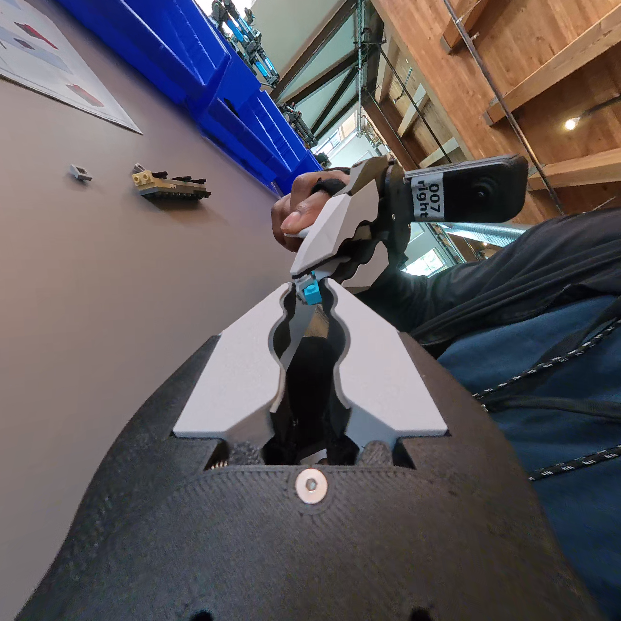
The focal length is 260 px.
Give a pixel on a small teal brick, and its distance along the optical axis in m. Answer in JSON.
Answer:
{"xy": [310, 295], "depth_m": 0.139}

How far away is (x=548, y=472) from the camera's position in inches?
7.30

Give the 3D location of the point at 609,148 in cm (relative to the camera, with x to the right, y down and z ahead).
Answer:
(334.9, -181.2, 292.1)

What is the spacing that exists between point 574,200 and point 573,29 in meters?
1.93

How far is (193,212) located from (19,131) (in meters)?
0.12

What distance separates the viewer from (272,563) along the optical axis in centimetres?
4.1

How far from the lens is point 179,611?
3.7 centimetres

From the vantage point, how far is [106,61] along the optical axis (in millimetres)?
290

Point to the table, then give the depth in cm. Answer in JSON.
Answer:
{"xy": [101, 302], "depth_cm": 13.1}

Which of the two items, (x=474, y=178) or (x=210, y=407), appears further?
(x=474, y=178)

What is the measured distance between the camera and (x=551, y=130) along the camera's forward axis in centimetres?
338.7

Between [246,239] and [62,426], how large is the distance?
25.6 cm

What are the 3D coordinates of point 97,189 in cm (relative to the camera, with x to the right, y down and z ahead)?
(-14.0, -8.0, 17.1)

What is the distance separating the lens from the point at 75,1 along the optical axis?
27.8cm

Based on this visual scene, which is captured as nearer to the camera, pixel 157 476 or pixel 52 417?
pixel 157 476

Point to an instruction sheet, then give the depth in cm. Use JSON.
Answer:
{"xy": [50, 57], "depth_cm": 21.2}

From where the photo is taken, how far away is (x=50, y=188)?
0.14 meters

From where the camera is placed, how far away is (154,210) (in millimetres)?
206

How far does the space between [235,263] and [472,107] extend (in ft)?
17.49

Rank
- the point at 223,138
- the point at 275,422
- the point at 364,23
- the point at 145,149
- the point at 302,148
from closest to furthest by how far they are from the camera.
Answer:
the point at 275,422 < the point at 145,149 < the point at 223,138 < the point at 302,148 < the point at 364,23
